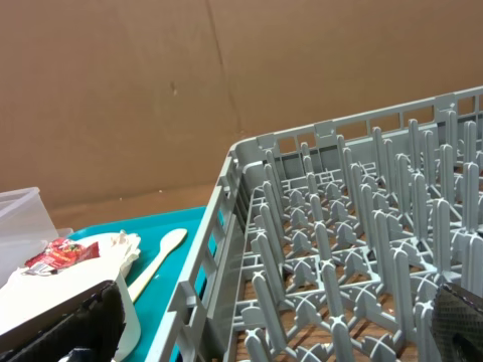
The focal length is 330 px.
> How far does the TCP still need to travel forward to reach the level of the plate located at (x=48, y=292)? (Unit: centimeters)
23.2 cm
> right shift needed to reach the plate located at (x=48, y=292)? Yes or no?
no
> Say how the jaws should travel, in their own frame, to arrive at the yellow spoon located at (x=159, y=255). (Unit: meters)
0.164 m to the left / 0.212 m down / 0.293 m forward
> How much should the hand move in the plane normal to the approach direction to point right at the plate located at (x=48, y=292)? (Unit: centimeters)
28.3 cm to the left / 22.1 cm down
